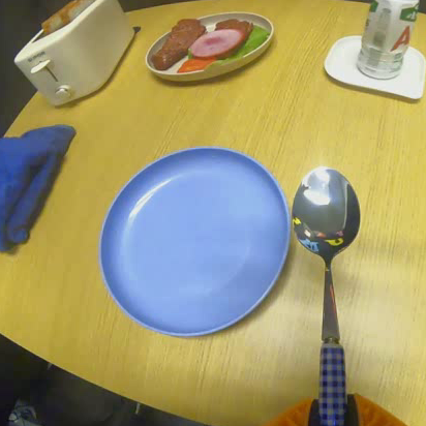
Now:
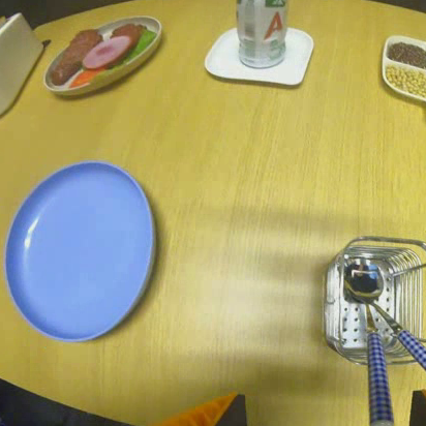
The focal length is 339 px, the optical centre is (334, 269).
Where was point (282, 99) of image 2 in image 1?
[404, 111]
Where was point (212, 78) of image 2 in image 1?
[332, 82]
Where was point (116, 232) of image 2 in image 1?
[238, 223]
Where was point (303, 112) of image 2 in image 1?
[424, 125]
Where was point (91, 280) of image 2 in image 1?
[204, 271]
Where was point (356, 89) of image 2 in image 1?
out of view
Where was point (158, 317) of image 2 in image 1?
[279, 316]
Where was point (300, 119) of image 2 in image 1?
[423, 132]
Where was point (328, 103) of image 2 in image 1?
out of view
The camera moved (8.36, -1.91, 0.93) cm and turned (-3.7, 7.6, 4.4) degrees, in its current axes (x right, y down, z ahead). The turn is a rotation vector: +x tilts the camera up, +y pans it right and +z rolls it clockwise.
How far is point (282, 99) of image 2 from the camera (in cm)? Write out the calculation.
Same point in image 1: (404, 111)
Lens distortion: too large to triangulate
Estimated depth ≈ 36.2 cm
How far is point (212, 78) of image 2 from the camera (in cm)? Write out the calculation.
Same point in image 1: (332, 82)
Lens distortion: too large to triangulate
Estimated depth ≈ 35.3 cm
